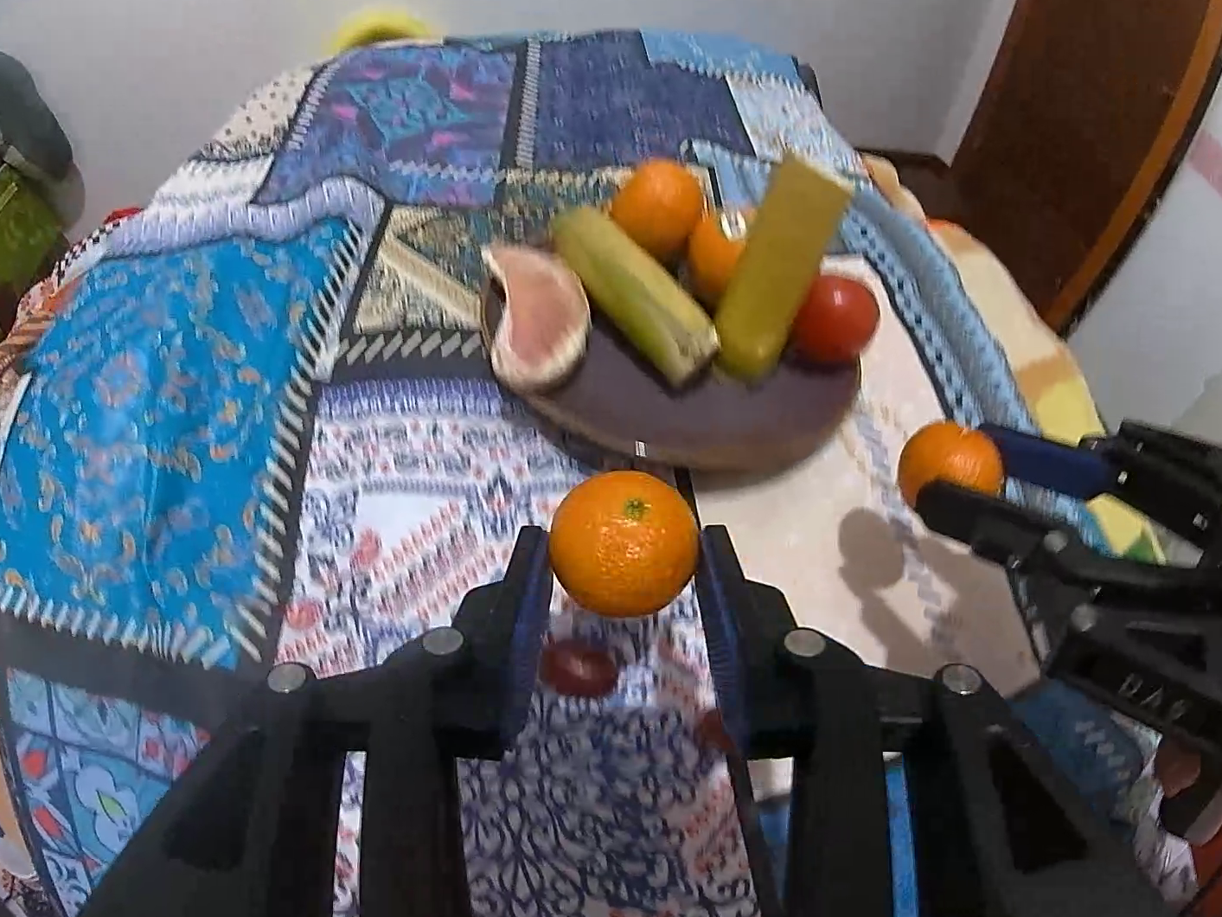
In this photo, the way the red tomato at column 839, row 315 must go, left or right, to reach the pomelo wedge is left.
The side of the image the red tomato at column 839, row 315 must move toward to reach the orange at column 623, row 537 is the left.
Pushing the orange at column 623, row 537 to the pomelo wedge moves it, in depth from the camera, farther
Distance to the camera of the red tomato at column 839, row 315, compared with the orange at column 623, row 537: farther.
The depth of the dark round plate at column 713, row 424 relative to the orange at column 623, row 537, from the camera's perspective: farther.
